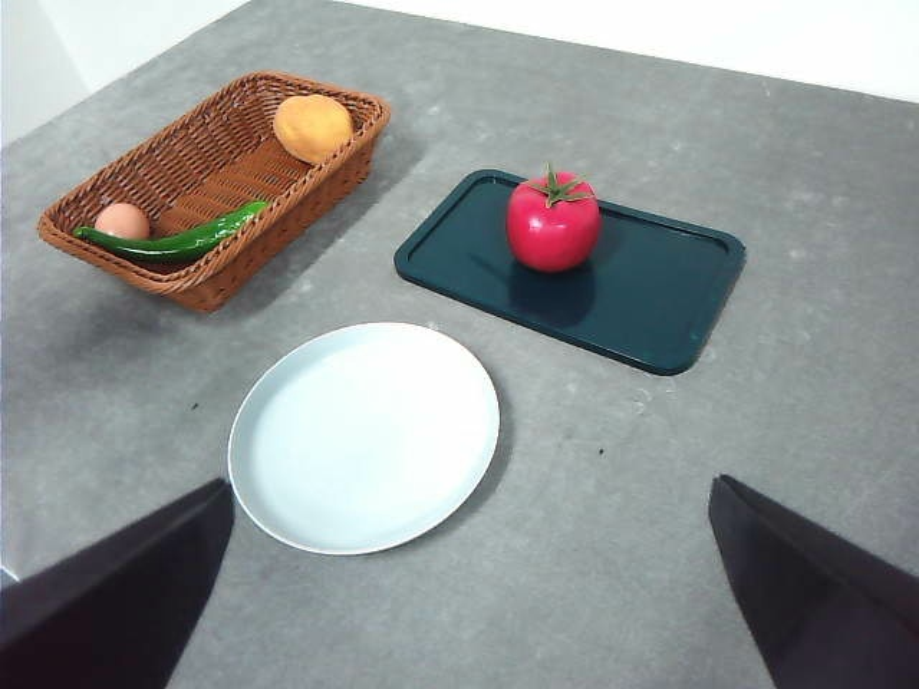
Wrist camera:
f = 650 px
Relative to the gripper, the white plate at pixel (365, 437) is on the left.
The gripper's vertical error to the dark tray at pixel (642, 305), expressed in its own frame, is 9 centimeters down.
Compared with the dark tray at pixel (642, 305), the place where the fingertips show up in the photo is lower.
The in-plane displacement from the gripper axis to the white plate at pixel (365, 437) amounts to 7 centimeters left and 15 centimeters down.
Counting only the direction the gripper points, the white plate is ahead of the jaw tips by 29 centimeters.
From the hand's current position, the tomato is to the right.
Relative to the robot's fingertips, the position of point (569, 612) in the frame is lower.
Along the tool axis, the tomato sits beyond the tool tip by 40 centimeters.
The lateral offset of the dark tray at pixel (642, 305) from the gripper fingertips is 14 centimeters right.
